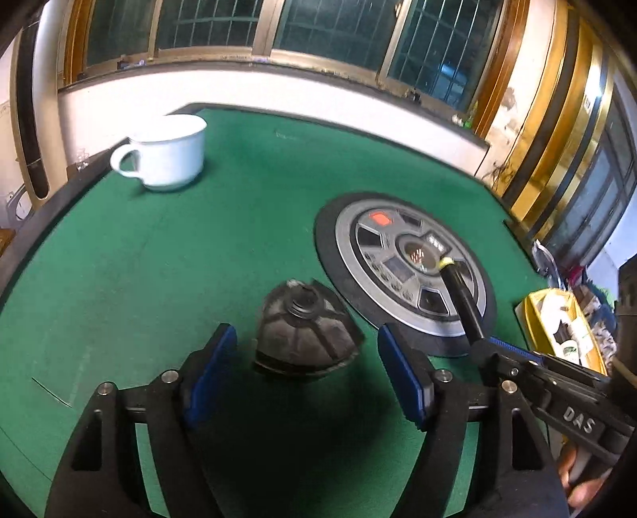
1. What is the distance between the camera and the surface at (x=443, y=352)?
1. 34 centimetres 2. 49 centimetres 3. 24 centimetres 4. 17 centimetres
4
2. From the camera, how far is the dial console at (x=409, y=267)?
1. 33 centimetres 2. 22 centimetres
2
3. Checking: how far is the surface at (x=468, y=393) from my camera right now? Roughly is fine.
6 centimetres
